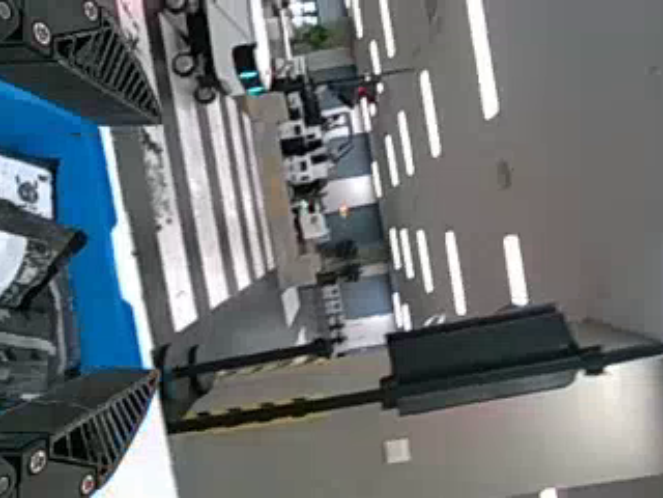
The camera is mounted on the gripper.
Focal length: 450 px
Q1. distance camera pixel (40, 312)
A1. 36 cm

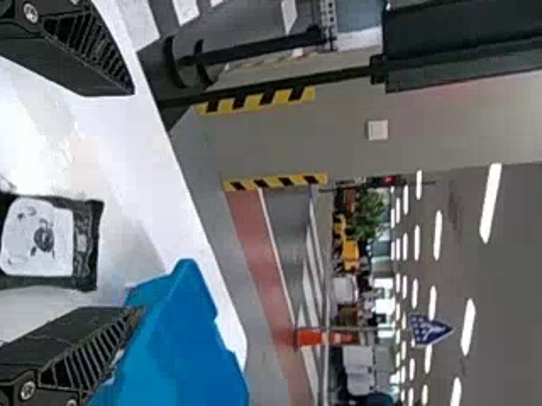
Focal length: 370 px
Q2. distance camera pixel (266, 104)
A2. 238 cm

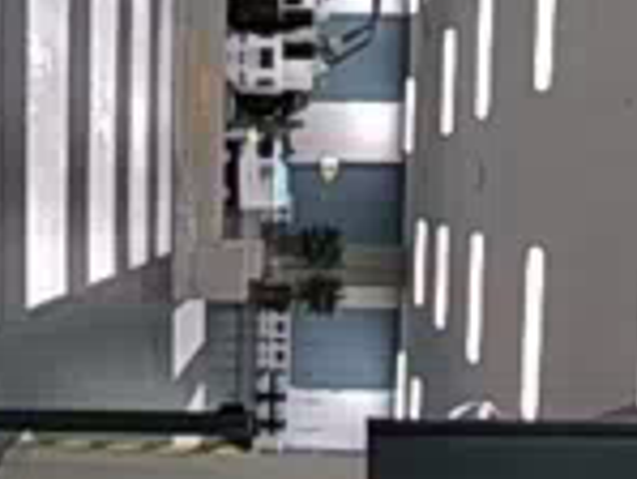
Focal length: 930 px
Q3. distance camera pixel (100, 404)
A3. 461 cm

